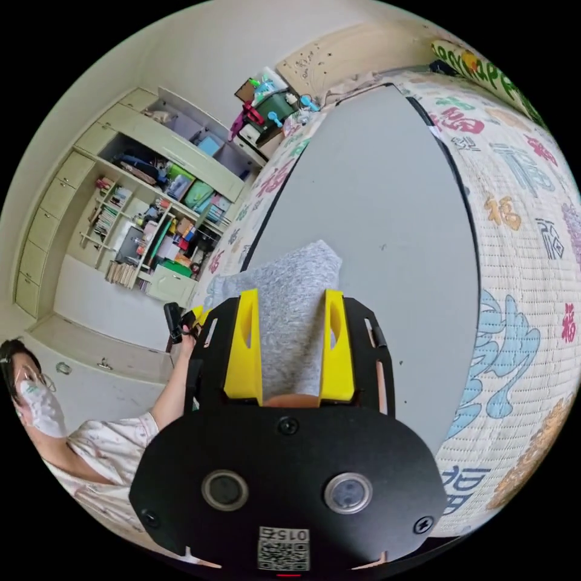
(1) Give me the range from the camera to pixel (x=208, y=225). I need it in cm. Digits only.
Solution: 265.6
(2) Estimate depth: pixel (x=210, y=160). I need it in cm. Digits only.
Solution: 228.5
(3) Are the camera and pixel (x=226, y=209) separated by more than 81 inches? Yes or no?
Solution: Yes
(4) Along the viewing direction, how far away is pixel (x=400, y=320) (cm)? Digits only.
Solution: 20.6
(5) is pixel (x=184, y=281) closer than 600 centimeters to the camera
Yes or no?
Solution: Yes
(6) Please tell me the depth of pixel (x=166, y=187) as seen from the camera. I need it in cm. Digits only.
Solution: 213.0
